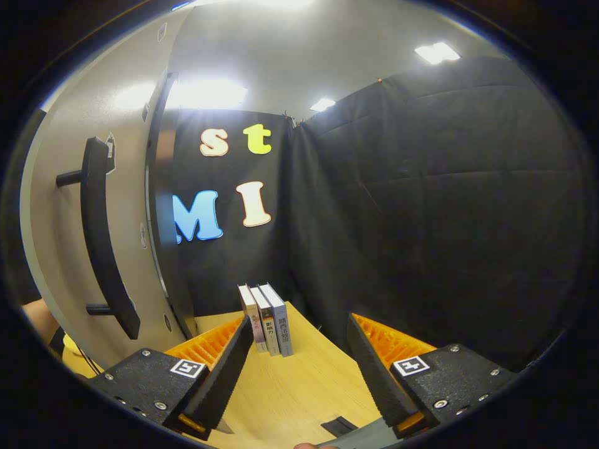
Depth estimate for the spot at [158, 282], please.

I'd say 31.8 cm.

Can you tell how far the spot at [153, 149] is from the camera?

30.3 cm from the camera.

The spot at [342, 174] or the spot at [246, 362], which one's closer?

It's the spot at [246, 362].

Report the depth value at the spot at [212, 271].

That's 90.5 cm.

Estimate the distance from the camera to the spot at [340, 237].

The depth is 96.6 cm.

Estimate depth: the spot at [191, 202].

93.2 cm from the camera.

